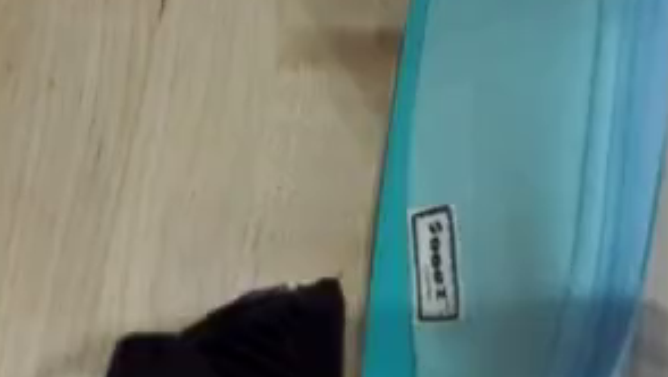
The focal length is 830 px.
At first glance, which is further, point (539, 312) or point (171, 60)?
point (171, 60)

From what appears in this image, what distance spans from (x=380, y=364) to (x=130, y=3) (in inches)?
6.42

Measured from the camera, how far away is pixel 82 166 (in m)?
0.294

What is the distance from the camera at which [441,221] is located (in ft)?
0.742

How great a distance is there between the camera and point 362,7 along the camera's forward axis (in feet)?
1.011

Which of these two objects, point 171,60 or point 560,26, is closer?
point 560,26

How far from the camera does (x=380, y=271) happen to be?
0.250 meters

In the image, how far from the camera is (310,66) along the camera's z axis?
11.91 inches

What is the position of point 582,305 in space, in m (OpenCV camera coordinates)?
(0.056, 0.026, 0.183)

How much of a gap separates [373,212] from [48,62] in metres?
0.130

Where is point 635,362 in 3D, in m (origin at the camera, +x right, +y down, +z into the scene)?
(0.100, 0.058, 0.271)

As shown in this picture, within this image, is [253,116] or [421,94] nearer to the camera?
[421,94]

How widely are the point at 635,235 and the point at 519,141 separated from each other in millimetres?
36

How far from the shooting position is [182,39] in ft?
1.005

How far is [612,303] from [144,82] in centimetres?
18.7

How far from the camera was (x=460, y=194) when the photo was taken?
22.1cm

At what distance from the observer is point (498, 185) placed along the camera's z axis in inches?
8.18

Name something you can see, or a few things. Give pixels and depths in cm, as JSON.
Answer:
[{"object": "bag", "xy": [546, 164], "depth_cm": 19.5}]
